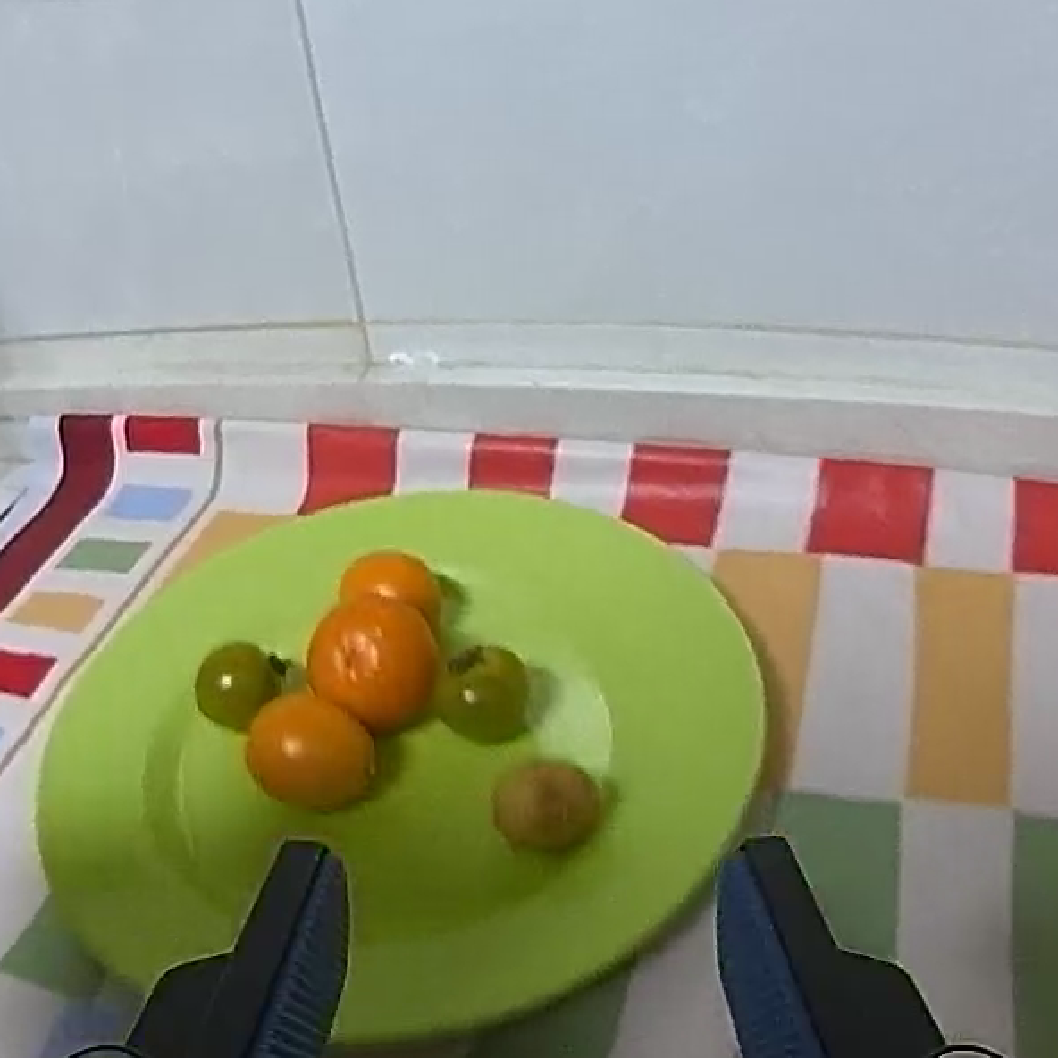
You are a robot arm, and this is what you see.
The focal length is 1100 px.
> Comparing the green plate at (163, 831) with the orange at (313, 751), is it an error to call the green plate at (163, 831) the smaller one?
yes
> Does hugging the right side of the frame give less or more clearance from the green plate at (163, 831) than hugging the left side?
more
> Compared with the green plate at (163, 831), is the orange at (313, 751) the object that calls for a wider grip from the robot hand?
no
